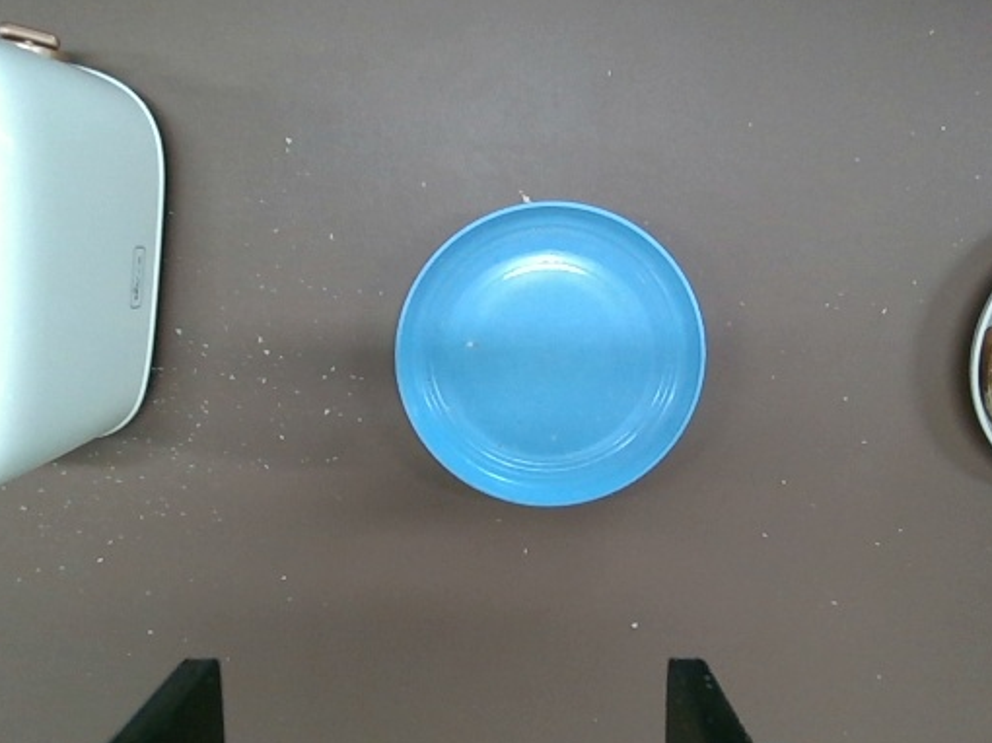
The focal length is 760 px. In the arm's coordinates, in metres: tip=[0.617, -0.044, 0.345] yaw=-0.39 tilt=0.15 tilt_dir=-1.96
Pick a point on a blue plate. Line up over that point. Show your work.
Blue plate: at (551, 353)
Where the gripper would land: (479, 360)
Gap right in the picture ≈ 0.048 m
Gap up in the picture ≈ 0.004 m
Picture right, in the arm's axes = (cos(yaw), sin(yaw)) = (cos(-0.39), sin(-0.39)) = (0.925, -0.380)
Picture up, in the arm's axes = (-sin(yaw), cos(yaw)) = (0.380, 0.925)
Move = gap right × picture right + gap up × picture up = 0.048 × (0.925, -0.380) + 0.004 × (0.380, 0.925) = (0.046, -0.015) m
Target = tip + move = (0.617, -0.044) + (0.046, -0.015) = (0.663, -0.059) m
Distance to move = √(0.046² + (-0.015)²) = 0.048 m
Lined up to begin with (within 0.02 m)? 0.048 ≥ 0.02, so no
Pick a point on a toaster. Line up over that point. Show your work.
Toaster: at (14, 162)
Where the gripper would land: (479, 360)
Gap right in the picture ≈ -0.198 m
Gap up in the picture ≈ 0.122 m
Picture right, in the arm's axes = (cos(yaw), sin(yaw)) = (cos(-0.39), sin(-0.39)) = (0.925, -0.380)
Picture up, in the arm's axes = (-sin(yaw), cos(yaw)) = (0.380, 0.925)
Move = gap right × picture right + gap up × picture up = -0.198 × (0.925, -0.380) + 0.122 × (0.380, 0.925) = (-0.137, 0.188) m
Target = tip + move = (0.617, -0.044) + (-0.137, 0.188) = (0.480, 0.144) m
Distance to move = √((-0.137)² + 0.188²) = 0.233 m
Lined up to begin with (within 0.02 m)? 0.233 ≥ 0.02, so no
